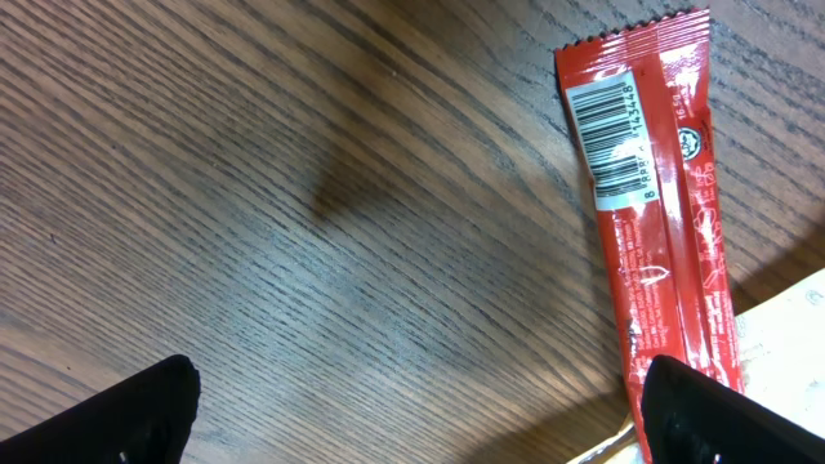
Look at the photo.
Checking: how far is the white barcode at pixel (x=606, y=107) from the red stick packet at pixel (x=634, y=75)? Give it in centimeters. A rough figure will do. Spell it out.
One centimetre
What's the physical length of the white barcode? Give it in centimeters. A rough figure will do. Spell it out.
Three centimetres
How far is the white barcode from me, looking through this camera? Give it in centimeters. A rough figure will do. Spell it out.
Ten centimetres
